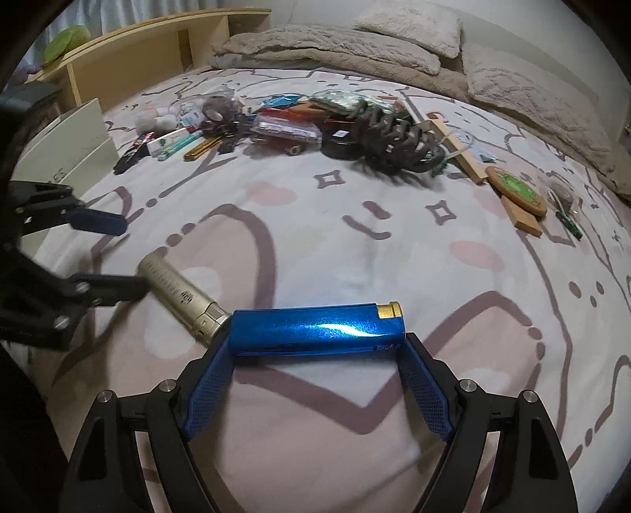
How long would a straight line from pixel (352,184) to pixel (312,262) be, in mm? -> 90
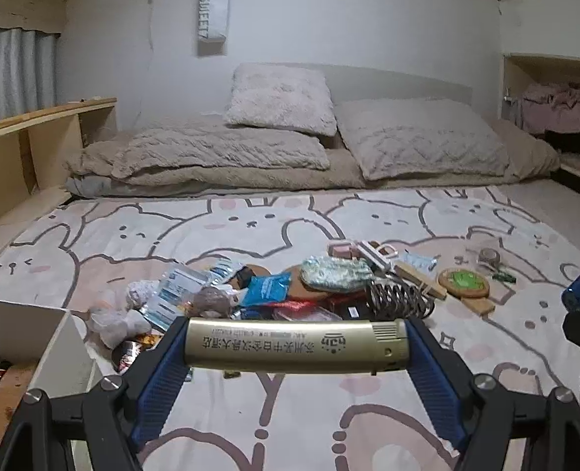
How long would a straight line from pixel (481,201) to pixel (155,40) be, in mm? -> 1370
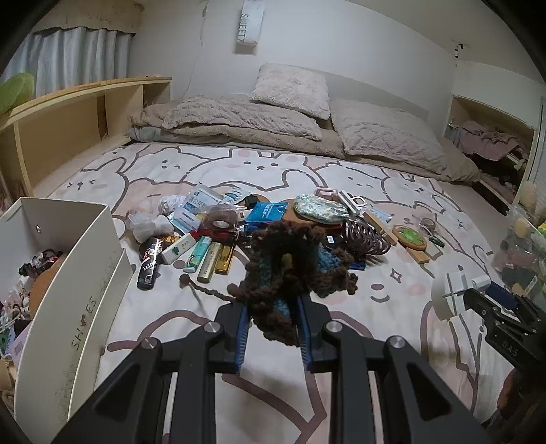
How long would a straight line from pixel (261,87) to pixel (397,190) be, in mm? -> 724
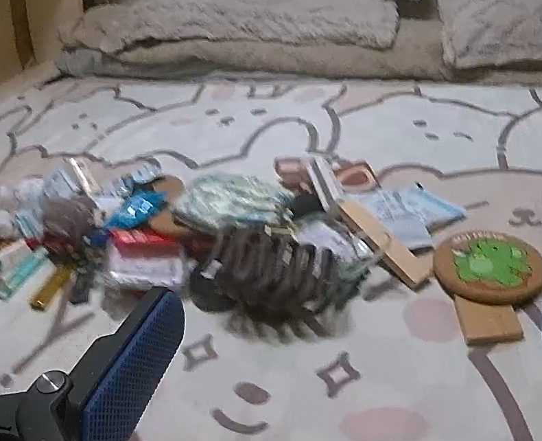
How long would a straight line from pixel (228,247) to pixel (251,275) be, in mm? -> 31
